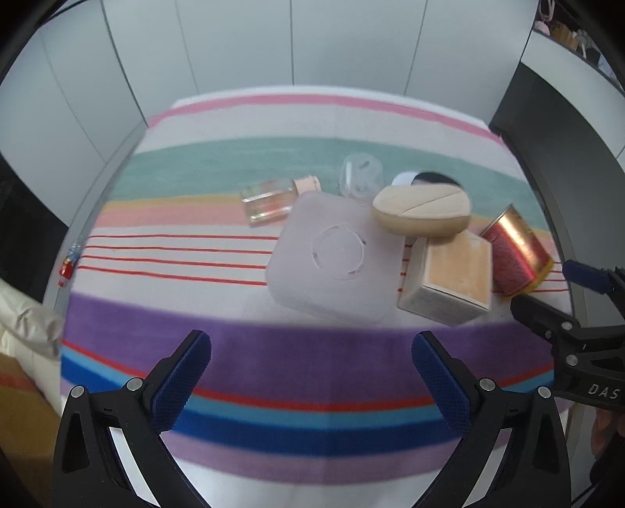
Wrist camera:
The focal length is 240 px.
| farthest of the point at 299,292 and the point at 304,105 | the point at 304,105 |
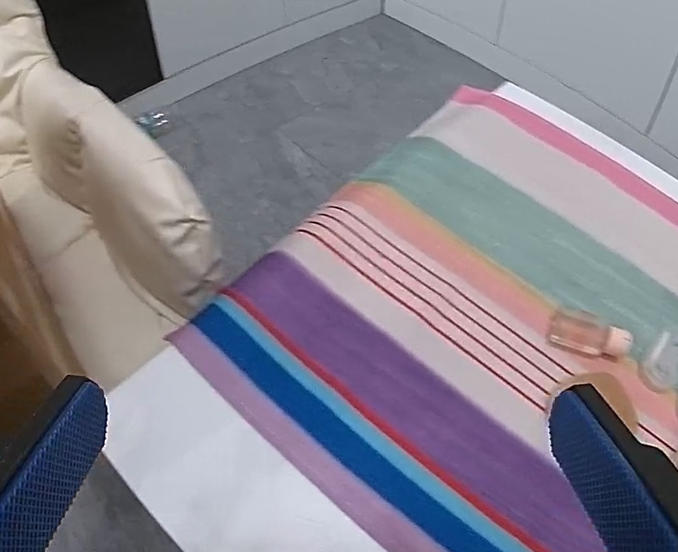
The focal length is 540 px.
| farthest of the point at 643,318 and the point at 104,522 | the point at 104,522 |
